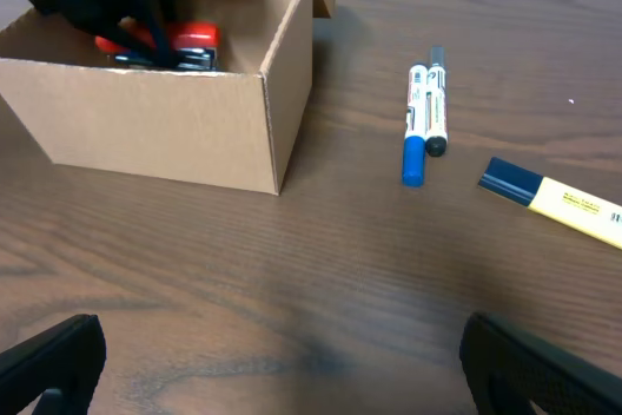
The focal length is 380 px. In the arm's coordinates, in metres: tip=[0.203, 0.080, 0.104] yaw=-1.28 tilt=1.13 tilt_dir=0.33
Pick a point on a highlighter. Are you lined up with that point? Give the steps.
Highlighter: at (617, 225)
Spot straight below the gripper: below the image
Error right in the image ≈ 0.192 m
Error up in the image ≈ 0.102 m
Image right, in the arm's axes = (cos(yaw), sin(yaw)) = (cos(-1.28), sin(-1.28)) = (0.287, -0.958)
Image up, in the arm's axes = (-sin(yaw), cos(yaw)) = (0.958, 0.287)
Move = error right × image right + error up × image up = 0.192 × (0.287, -0.958) + 0.102 × (0.958, 0.287) = (0.153, -0.155) m
New position = tip + move = (0.203, 0.080) + (0.153, -0.155) = (0.356, -0.075) m
Length of the move = √(0.153² + (-0.155)²) = 0.218 m
Lined up (within 0.02 m)? 0.218 ≥ 0.02, so no
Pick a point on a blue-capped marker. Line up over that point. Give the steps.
Blue-capped marker: at (414, 156)
Spot straight below the gripper: below the image
Error right in the image ≈ 0.086 m
Error up in the image ≈ 0.165 m
Image right, in the arm's axes = (cos(yaw), sin(yaw)) = (cos(-1.28), sin(-1.28)) = (0.287, -0.958)
Image up, in the arm's axes = (-sin(yaw), cos(yaw)) = (0.958, 0.287)
Move = error right × image right + error up × image up = 0.086 × (0.287, -0.958) + 0.165 × (0.958, 0.287) = (0.183, -0.035) m
New position = tip + move = (0.203, 0.080) + (0.183, -0.035) = (0.386, 0.045) m
Length of the move = √(0.183² + (-0.035)²) = 0.186 m
Already lined up (within 0.02 m)? 0.186 ≥ 0.02, so no
